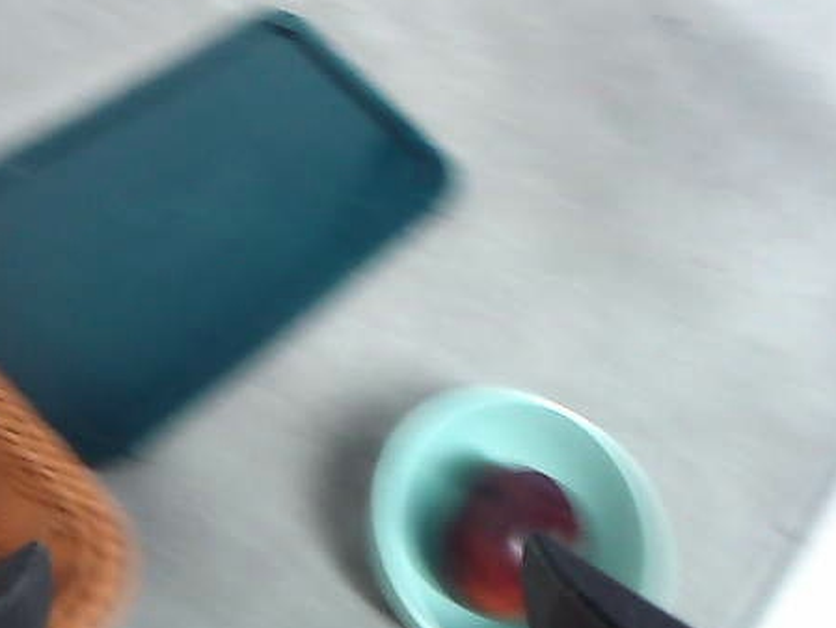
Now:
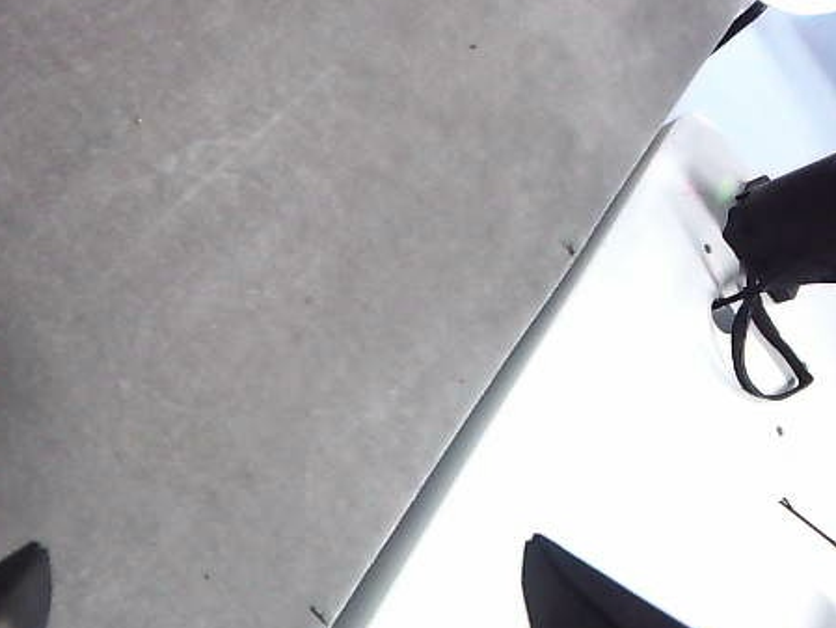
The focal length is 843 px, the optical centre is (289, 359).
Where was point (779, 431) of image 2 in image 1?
out of view
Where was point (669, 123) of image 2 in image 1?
out of view
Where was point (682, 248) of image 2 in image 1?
out of view
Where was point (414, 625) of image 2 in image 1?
out of view
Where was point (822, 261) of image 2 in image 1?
out of view
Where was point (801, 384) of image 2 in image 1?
out of view
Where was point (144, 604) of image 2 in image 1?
out of view
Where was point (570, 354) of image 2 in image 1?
out of view
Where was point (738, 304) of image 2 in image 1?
out of view
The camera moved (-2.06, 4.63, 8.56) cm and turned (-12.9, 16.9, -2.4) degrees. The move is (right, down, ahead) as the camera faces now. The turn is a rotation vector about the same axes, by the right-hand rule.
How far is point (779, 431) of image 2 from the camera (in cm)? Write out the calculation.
Same point in image 1: out of view, so can't triangulate
Estimated depth ≈ 46.3 cm
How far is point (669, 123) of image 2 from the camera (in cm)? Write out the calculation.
Same point in image 1: out of view, so can't triangulate
Estimated depth ≈ 48.1 cm
